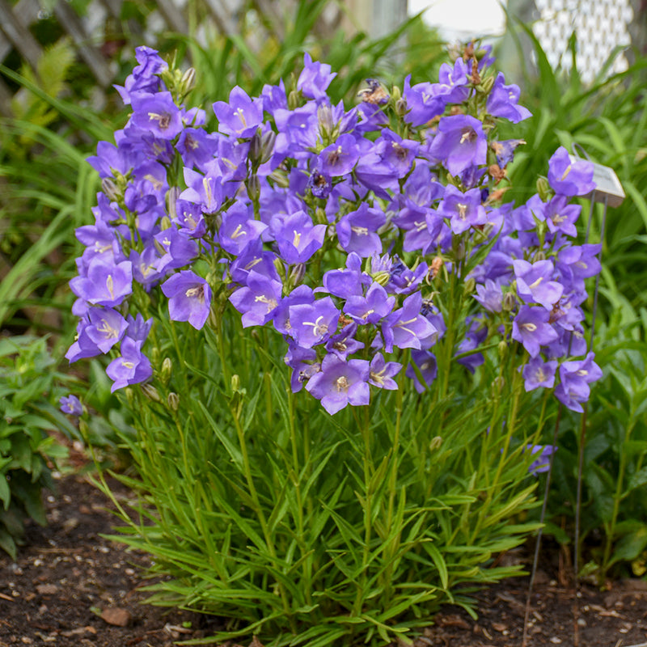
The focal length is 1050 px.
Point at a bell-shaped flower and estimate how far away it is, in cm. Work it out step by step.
Location: (340, 383)
Opposite edges: (306, 390), (368, 378)
Size in pixels = sqrt((368 - 306)**2 + (390 - 378)**2) = 63 px
True size ~ 4.1 cm
Distance = focal length * true size / size in pixels = 1050 * 4.1 / 63 = 68.3 cm
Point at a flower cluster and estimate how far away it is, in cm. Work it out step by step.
Location: (338, 229)
Opposite edges: (95, 209), (597, 261)
Size in pixels = sqrt((597 - 95)**2 + (261 - 209)**2) = 505 px
True size ~ 37.0 cm
Distance = focal length * true size / size in pixels = 1050 * 37.0 / 505 = 76.9 cm
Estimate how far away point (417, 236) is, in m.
0.792
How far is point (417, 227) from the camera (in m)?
0.789
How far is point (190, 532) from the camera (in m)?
0.812
